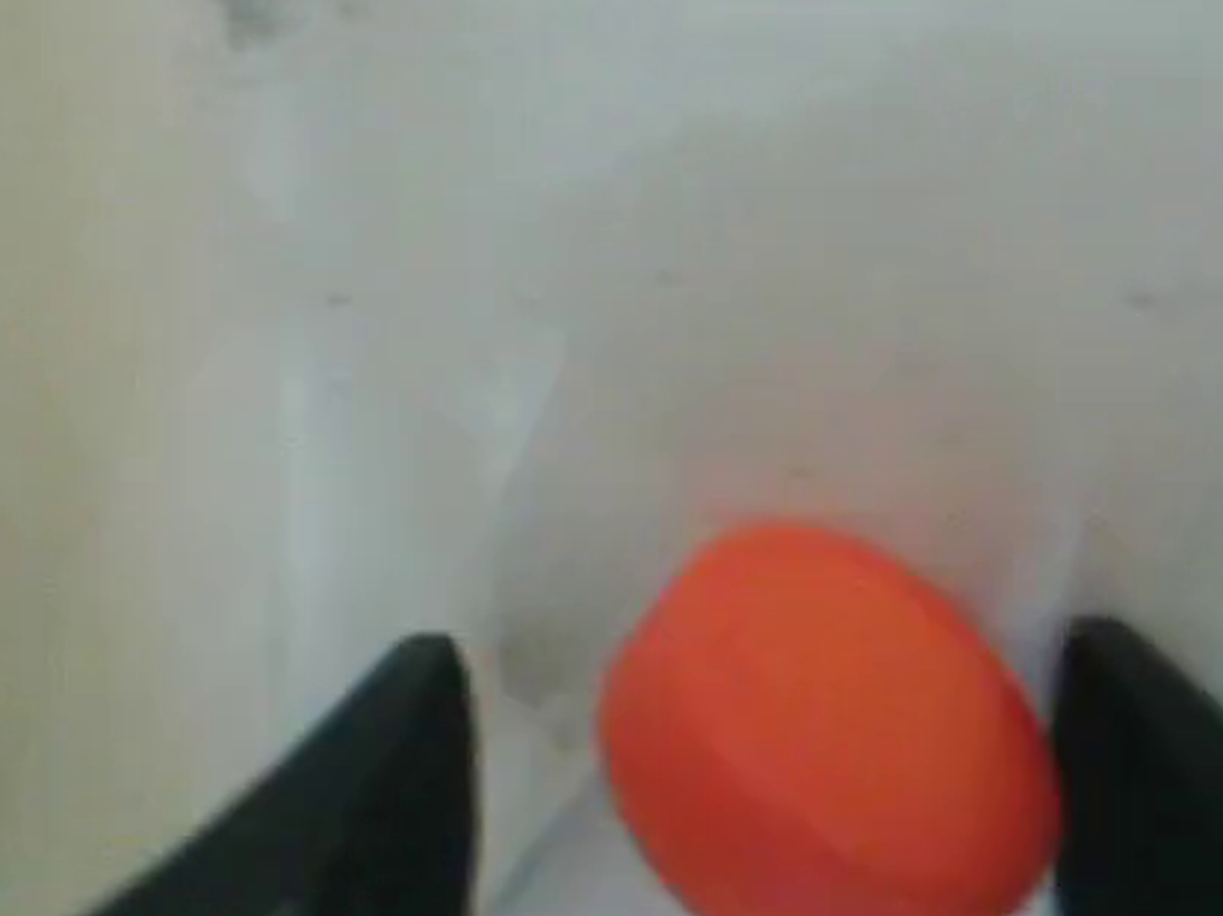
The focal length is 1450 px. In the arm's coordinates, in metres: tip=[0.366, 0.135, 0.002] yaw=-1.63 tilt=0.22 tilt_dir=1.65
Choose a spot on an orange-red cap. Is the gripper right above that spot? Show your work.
Orange-red cap: at (825, 752)
Going straight down, the gripper lands at: (764, 734)
Gap right in the picture ≈ 0.007 m
Gap up in the picture ≈ 0.014 m
Picture right, in the arm's axes = (cos(yaw), sin(yaw)) = (cos(-1.63), sin(-1.63)) = (-0.059, -0.998)
Picture up, in the arm's axes = (-sin(yaw), cos(yaw)) = (0.998, -0.059)
Move = gap right × picture right + gap up × picture up = 0.007 × (-0.059, -0.998) + 0.014 × (0.998, -0.059) = (0.014, -0.008) m
New position = tip + move = (0.366, 0.135) + (0.014, -0.008) = (0.380, 0.127) m
Length of the move = √(0.014² + (-0.008)²) = 0.016 m
Lined up (within 0.02 m)? 0.016 < 0.02, so yes
